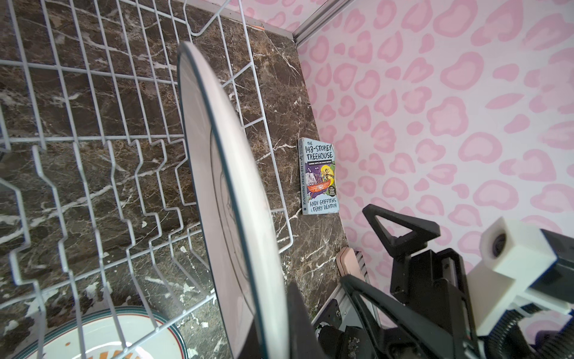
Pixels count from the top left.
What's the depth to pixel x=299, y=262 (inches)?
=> 19.7 in
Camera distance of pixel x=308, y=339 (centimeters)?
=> 6.2 cm
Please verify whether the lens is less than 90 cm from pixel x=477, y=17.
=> yes
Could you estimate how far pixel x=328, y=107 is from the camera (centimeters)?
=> 68.4 cm
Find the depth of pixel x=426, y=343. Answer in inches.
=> 5.7 in
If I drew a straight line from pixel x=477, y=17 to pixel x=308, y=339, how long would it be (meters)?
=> 0.654 m
